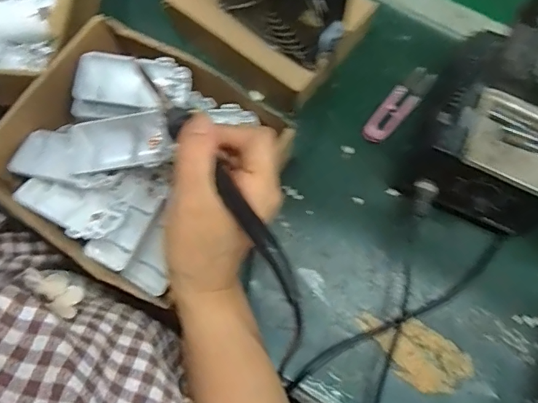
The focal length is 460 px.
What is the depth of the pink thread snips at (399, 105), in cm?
47.1
